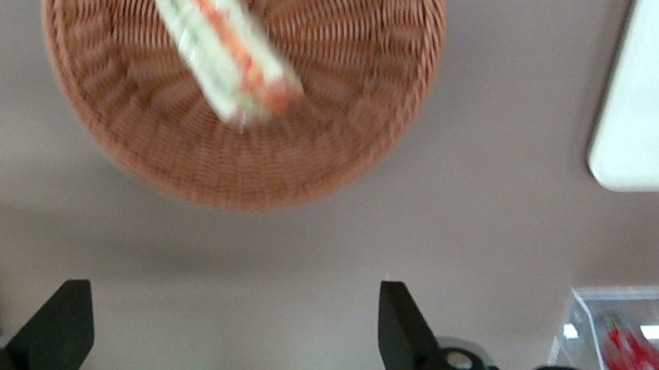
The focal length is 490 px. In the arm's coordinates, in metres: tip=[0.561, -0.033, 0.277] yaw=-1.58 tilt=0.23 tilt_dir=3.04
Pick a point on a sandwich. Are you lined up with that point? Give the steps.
Sandwich: at (225, 35)
Spot straight below the gripper: (259, 121)
Offset right in the image ≈ -0.021 m
Offset up in the image ≈ 0.050 m
Image right, in the arm's axes = (cos(yaw), sin(yaw)) = (cos(-1.58), sin(-1.58)) = (-0.009, -1.000)
Image up, in the arm's axes = (-sin(yaw), cos(yaw)) = (1.000, -0.009)
Move = offset right × image right + offset up × image up = -0.021 × (-0.009, -1.000) + 0.050 × (1.000, -0.009) = (0.050, 0.021) m
Goal = tip + move = (0.561, -0.033) + (0.050, 0.021) = (0.611, -0.012) m
Distance to move = √(0.050² + 0.021²) = 0.054 m
Lined up (within 0.02 m)? 0.054 ≥ 0.02, so no
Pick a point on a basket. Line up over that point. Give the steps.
Basket: at (373, 113)
Spot straight below the gripper: (259, 121)
Offset right in the image ≈ 0.089 m
Offset up in the image ≈ -0.029 m
Image right, in the arm's axes = (cos(yaw), sin(yaw)) = (cos(-1.58), sin(-1.58)) = (-0.009, -1.000)
Image up, in the arm's axes = (-sin(yaw), cos(yaw)) = (1.000, -0.009)
Move = offset right × image right + offset up × image up = 0.089 × (-0.009, -1.000) + (-0.029) × (1.000, -0.009) = (-0.030, -0.089) m
Goal = tip + move = (0.561, -0.033) + (-0.030, -0.089) = (0.531, -0.122) m
Distance to move = √((-0.030)² + (-0.089)²) = 0.094 m
Lined up to begin with (within 0.02 m)? 0.094 ≥ 0.02, so no
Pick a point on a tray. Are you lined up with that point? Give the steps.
Tray: at (643, 102)
Spot straight below the gripper: (259, 121)
Offset right in the image ≈ 0.332 m
Offset up in the image ≈ -0.031 m, ignoring height (the point only appears above the landing spot because of the viewpoint)
Image right, in the arm's axes = (cos(yaw), sin(yaw)) = (cos(-1.58), sin(-1.58)) = (-0.009, -1.000)
Image up, in the arm's axes = (-sin(yaw), cos(yaw)) = (1.000, -0.009)
Move = offset right × image right + offset up × image up = 0.332 × (-0.009, -1.000) + (-0.031) × (1.000, -0.009) = (-0.034, -0.332) m
Goal = tip + move = (0.561, -0.033) + (-0.034, -0.332) = (0.527, -0.365) m
Distance to move = √((-0.034)² + (-0.332)²) = 0.334 m
Lined up (within 0.02 m)? 0.334 ≥ 0.02, so no
